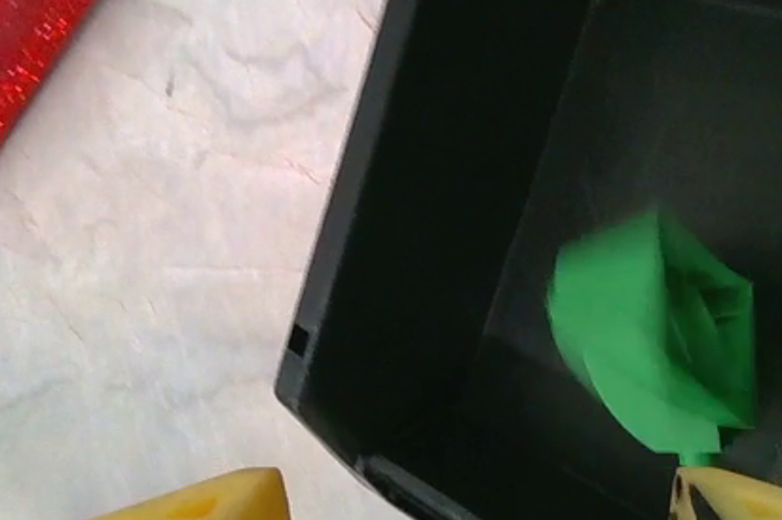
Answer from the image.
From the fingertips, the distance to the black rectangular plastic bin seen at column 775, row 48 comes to 154 millimetres.
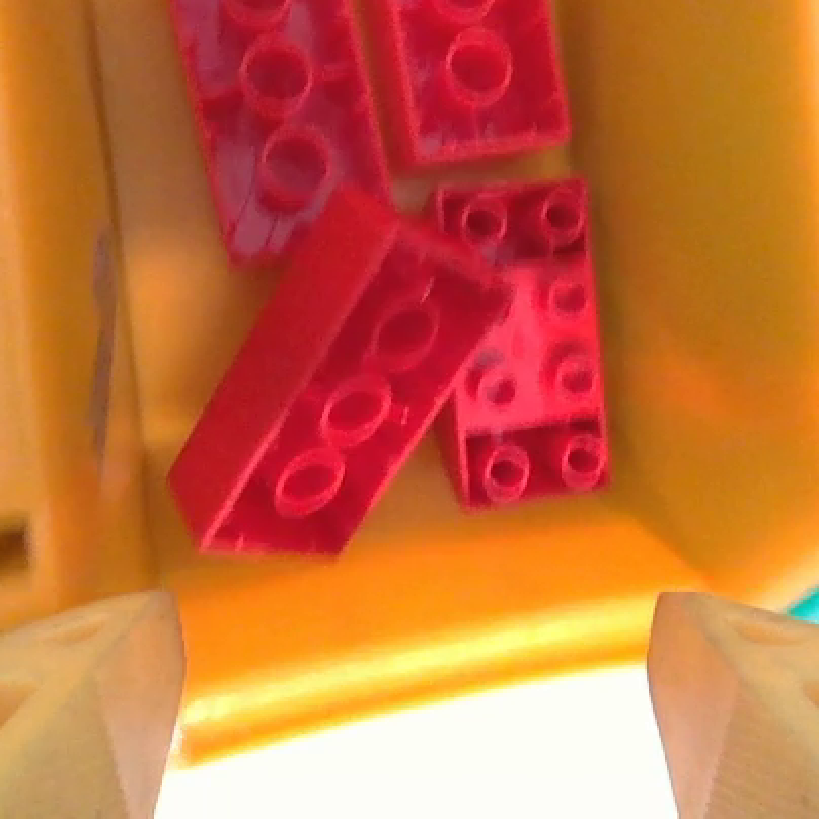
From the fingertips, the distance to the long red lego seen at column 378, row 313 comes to 53 millimetres.
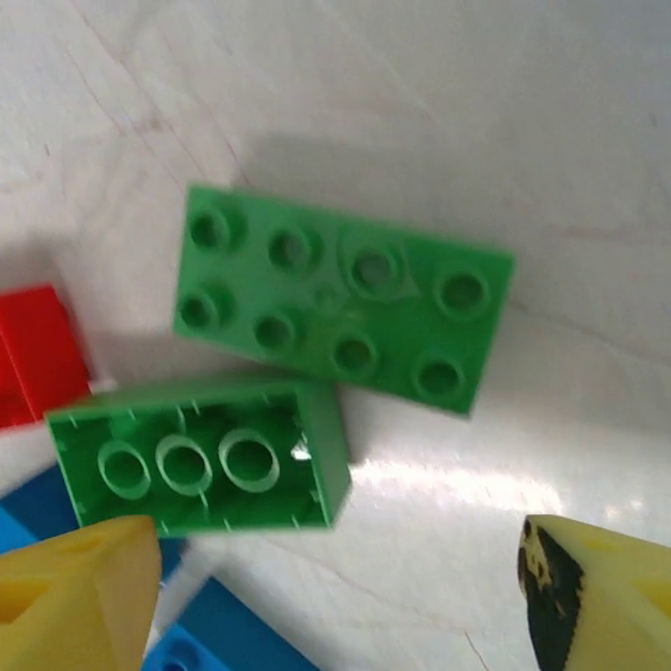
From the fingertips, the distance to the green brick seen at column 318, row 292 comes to 45 millimetres.
